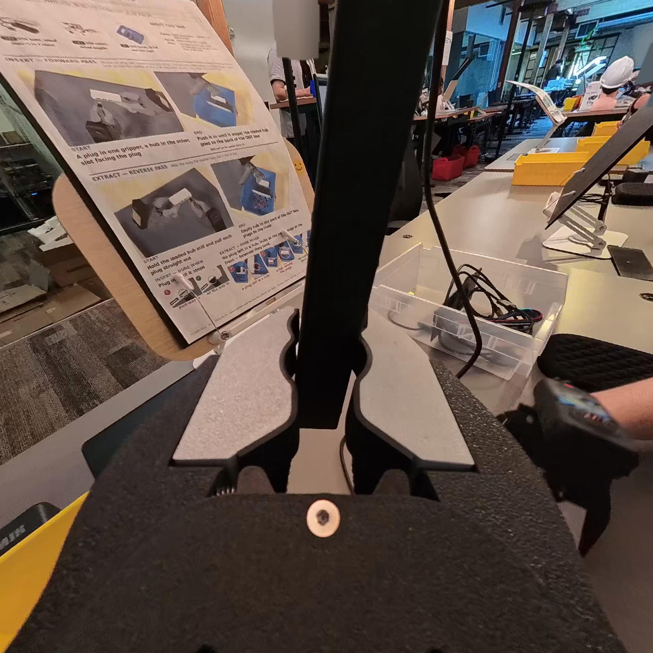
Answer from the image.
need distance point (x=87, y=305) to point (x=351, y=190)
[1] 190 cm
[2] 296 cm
2
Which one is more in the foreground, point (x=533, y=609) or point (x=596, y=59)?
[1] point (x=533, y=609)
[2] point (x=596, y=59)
1
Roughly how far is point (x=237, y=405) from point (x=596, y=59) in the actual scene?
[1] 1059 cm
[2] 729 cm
2
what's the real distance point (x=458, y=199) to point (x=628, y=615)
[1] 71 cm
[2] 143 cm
2
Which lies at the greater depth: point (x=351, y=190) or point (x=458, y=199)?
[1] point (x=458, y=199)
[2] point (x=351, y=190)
1
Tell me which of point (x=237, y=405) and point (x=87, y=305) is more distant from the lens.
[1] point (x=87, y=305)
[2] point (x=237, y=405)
1
